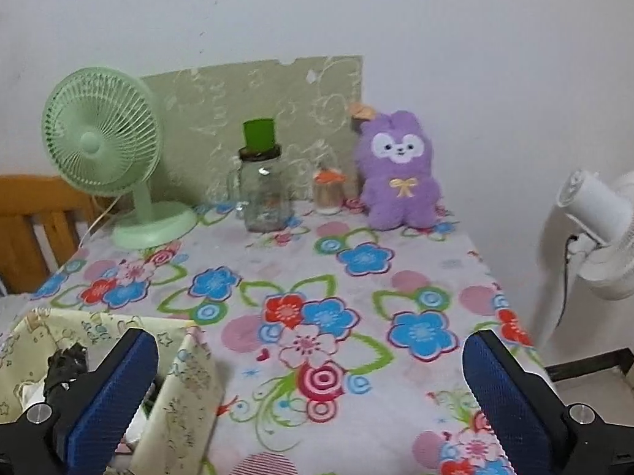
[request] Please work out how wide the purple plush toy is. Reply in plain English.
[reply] The purple plush toy is approximately 12.1 centimeters in width.
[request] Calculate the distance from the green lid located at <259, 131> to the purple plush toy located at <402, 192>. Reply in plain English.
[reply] Straight-line distance, the green lid located at <259, 131> to the purple plush toy located at <402, 192>: 25.3 centimeters.
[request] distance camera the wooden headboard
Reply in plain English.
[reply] The wooden headboard has a depth from the camera of 76.5 centimeters.
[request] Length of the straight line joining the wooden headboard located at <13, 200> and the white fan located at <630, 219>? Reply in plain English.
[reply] The direct distance between the wooden headboard located at <13, 200> and the white fan located at <630, 219> works out to 141.5 centimeters.
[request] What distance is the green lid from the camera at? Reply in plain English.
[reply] The distance between the lens and the green lid is 59.1 centimeters.
